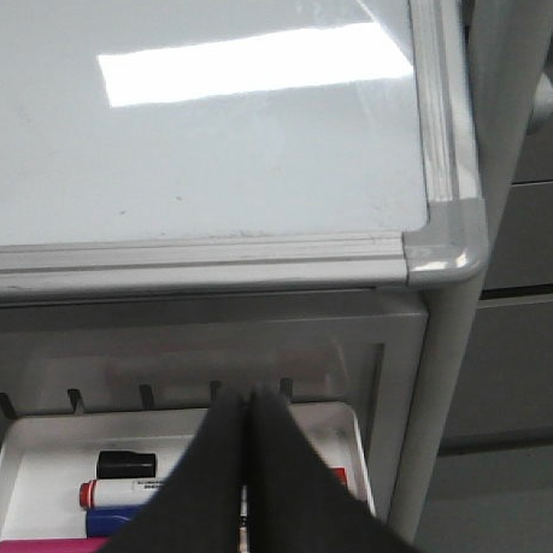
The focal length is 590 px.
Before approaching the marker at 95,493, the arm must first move 8.2 centimetres left and 15.2 centimetres down.
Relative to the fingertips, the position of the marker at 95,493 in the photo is lower.
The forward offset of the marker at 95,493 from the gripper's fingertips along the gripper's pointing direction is 15.8 centimetres.
